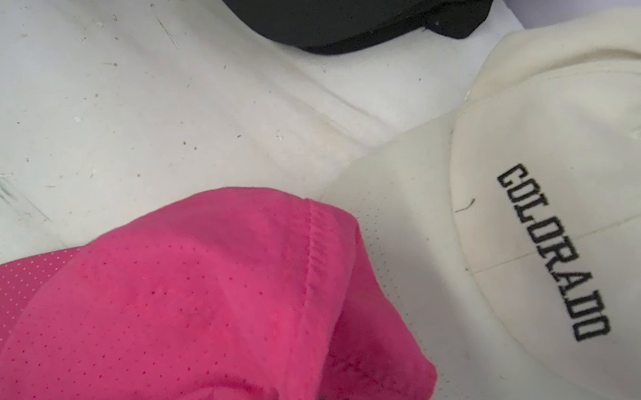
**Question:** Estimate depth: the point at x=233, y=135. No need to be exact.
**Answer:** Close to 0.24 m.

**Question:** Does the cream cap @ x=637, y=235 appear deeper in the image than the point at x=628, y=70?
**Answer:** Nope

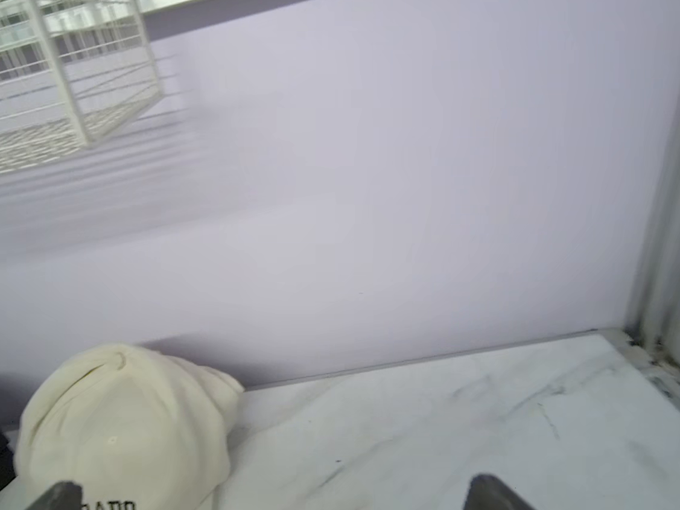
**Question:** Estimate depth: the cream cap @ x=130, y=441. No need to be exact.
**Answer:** Close to 0.30 m.

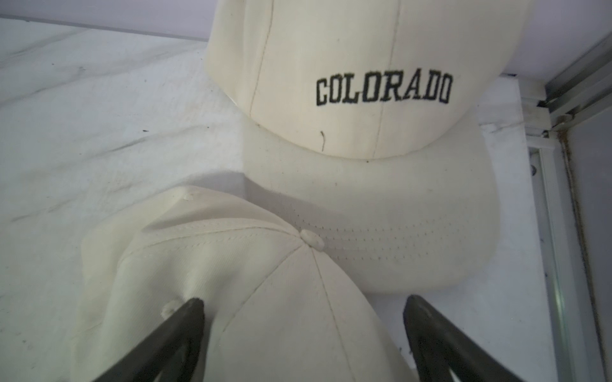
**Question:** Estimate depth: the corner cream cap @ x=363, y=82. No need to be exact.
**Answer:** Close to 0.11 m.

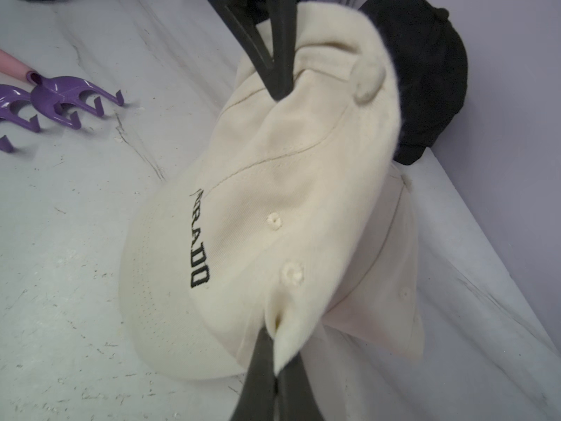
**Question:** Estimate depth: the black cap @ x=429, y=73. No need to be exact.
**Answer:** Close to 0.25 m.

